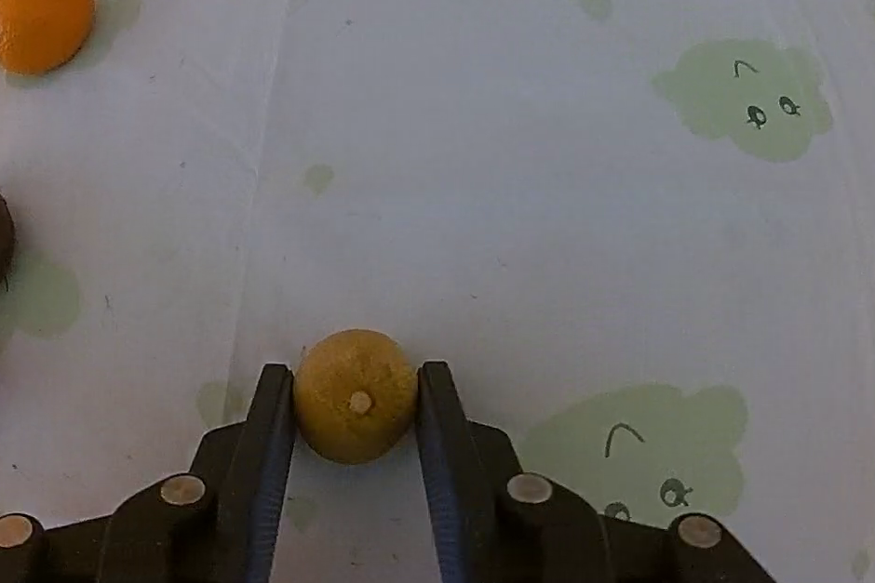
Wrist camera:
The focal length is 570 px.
Depth estimate for the tan fruit at 353,383, please. Answer in a sentence. -> The camera's distance to the tan fruit at 353,383 comes out to 10.7 centimeters.
I'm about to grab the tan fruit at 353,383. How wide is it? Answer in a sentence. -> The tan fruit at 353,383 measures 2.4 centimeters across.
Could you estimate how far the smooth orange at 37,9 is from the camera? Answer in a sentence. -> The z-distance from the camera to the smooth orange at 37,9 is 15.5 centimeters.
